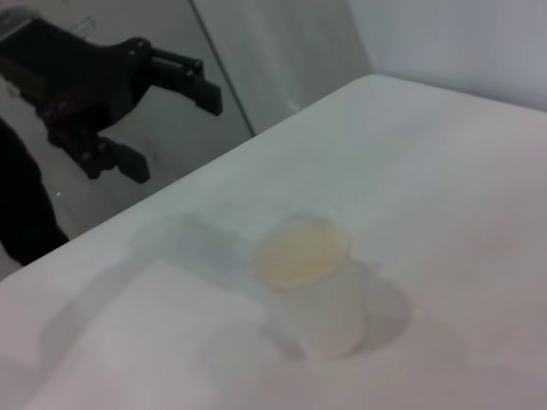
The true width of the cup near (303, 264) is 59 mm.
